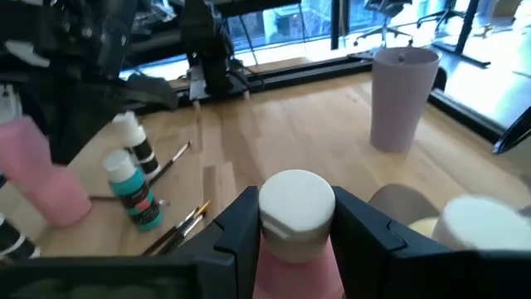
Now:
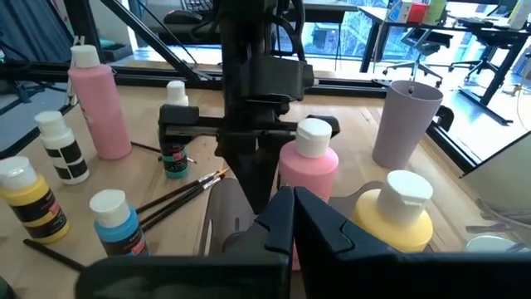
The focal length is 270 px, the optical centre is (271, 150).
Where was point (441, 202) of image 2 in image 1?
[466, 178]
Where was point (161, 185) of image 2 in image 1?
[133, 243]
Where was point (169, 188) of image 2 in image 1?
[144, 245]
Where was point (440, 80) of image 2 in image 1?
[411, 38]
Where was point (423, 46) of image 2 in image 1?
[387, 8]
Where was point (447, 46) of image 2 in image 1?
[410, 3]
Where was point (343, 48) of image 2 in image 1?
[308, 30]
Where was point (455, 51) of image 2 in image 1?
[417, 6]
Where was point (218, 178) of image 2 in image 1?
[200, 217]
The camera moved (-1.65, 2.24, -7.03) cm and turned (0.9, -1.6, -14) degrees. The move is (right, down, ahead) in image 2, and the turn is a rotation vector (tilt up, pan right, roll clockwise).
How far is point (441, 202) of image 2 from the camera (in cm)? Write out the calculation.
Same point in image 1: (466, 178)
Lens distortion: small
Without the rotation = (466, 178) rotated by (-0.9, 1.6, 14) degrees = (465, 231)
Parallax in y = 231 - 202 = 29 px
Pixels from centre = 231 - 150 = 81 px
Depth = (focal length * move down - pixels from centre * move ahead) / parallax = (270 * 2.24 - 81 * (-7.03)) / 29 = (604.8 - (-569.43)) / 29 = 1174.23 / 29 = 40.5 cm
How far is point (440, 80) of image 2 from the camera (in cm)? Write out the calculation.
Same point in image 1: (411, 38)
Lens distortion: small
Without the rotation = (411, 38) rotated by (-0.9, 1.6, 14) degrees = (443, 80)
Parallax in x = 443 - 440 = 3 px, too small to triangulate
Estimated depth ~ 339.9 cm
